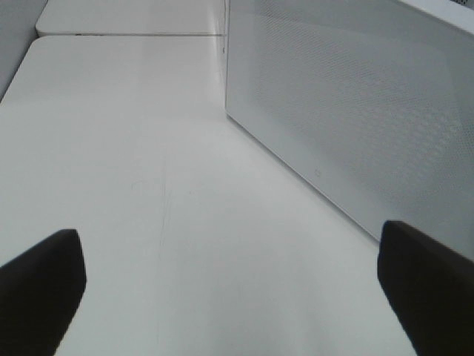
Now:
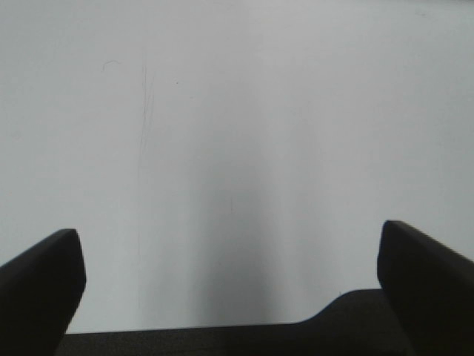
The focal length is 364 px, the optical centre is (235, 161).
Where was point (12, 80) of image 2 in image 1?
[62, 199]
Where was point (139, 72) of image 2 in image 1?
[162, 186]
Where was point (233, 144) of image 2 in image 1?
[240, 236]
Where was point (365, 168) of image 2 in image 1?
[356, 249]
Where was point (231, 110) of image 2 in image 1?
[236, 209]
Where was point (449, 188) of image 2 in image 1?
hidden
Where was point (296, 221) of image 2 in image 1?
[301, 298]
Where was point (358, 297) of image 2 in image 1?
out of view
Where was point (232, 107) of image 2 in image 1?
[237, 207]
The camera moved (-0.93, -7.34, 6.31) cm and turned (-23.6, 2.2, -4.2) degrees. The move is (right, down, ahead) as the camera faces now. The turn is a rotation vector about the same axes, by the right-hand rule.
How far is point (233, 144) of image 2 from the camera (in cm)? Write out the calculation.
Same point in image 1: (240, 236)
Lens distortion: small
Corrected for the turn = (240, 236) rotated by (23.6, -2.2, 4.2) degrees = (226, 84)
Parallax in y = 84 − 144 = -60 px
Pixels from centre = 84 − 161 = -77 px
Depth = (focal length × move down − pixels from centre × move ahead) / parallax = (364 × (-7.34) − (-77) × 6.31) / (-60) = (-2671.76 − (-485.87)) / (-60) = -2185.89 / (-60) = 36.4 cm
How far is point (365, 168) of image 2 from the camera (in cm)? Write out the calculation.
Same point in image 1: (356, 249)
Lens distortion: small
Corrected for the turn = (356, 249) rotated by (23.6, -2.2, 4.2) degrees = (337, 105)
Parallax in y = 105 − 168 = -63 px
Pixels from centre = 105 − 161 = -56 px
Depth = (focal length × move down − pixels from centre × move ahead) / parallax = (364 × (-7.34) − (-56) × 6.31) / (-63) = (-2671.76 − (-353.36)) / (-63) = -2318.4 / (-63) = 36.8 cm
